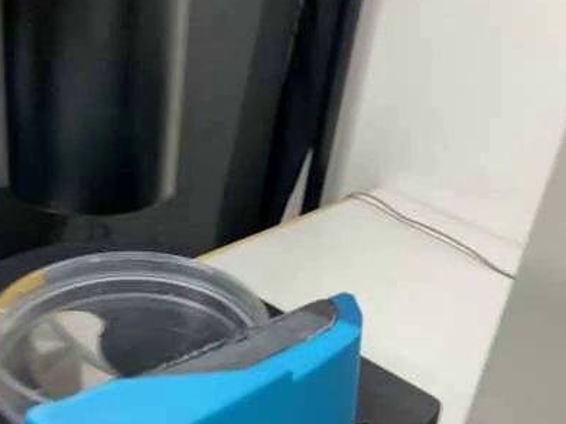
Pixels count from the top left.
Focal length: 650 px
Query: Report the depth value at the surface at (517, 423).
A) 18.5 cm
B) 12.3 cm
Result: B
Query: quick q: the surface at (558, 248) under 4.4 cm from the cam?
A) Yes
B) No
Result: B
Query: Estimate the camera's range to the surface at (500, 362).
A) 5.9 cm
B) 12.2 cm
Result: B
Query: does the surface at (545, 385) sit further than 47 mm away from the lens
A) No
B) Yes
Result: B
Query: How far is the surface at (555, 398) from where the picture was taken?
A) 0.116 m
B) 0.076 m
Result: A
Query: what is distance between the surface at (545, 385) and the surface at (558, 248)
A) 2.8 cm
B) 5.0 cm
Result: A
